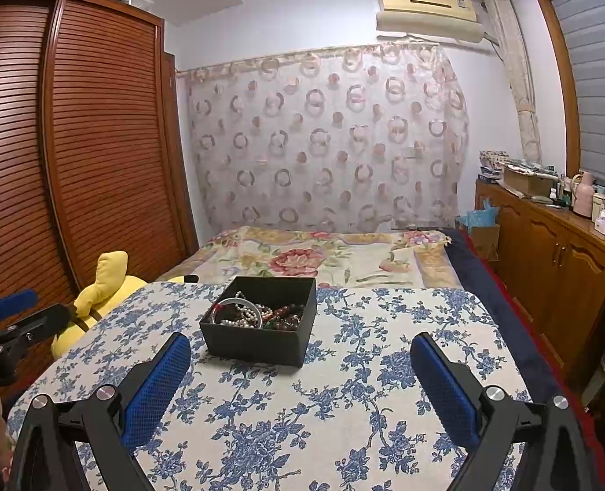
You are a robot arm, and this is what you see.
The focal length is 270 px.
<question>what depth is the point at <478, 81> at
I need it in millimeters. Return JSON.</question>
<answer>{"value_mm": 1575}</answer>
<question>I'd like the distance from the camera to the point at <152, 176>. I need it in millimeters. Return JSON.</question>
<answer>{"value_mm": 1169}</answer>
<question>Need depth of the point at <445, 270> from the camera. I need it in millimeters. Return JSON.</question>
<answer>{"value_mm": 1040}</answer>
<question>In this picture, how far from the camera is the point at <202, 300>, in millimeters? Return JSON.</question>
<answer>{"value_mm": 469}</answer>
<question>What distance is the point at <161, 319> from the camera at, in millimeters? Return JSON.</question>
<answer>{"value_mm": 415}</answer>
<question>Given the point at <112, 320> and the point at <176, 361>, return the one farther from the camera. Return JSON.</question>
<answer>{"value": "point at <112, 320>"}</answer>
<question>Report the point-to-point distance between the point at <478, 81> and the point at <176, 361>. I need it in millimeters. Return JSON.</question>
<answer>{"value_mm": 2540}</answer>
